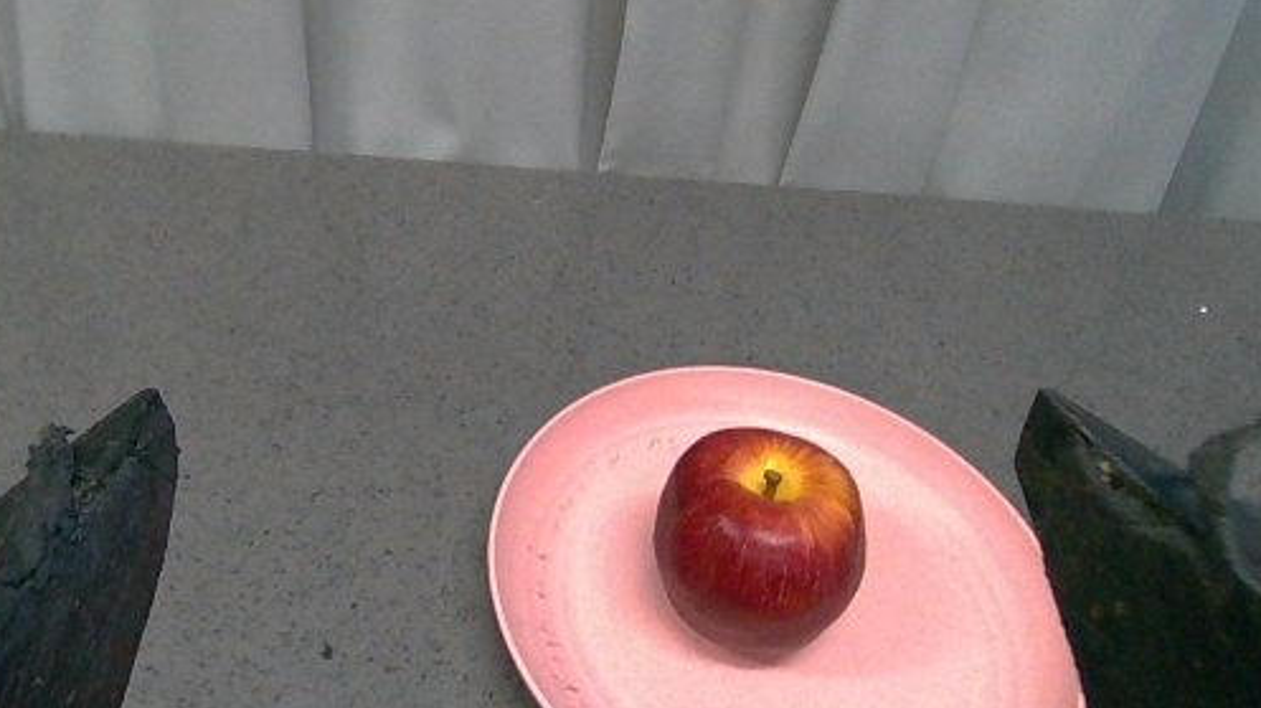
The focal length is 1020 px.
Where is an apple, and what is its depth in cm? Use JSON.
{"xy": [762, 526], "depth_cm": 35.6}
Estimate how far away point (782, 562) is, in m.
0.350
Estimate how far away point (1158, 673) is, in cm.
8.0
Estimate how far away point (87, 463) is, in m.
0.084
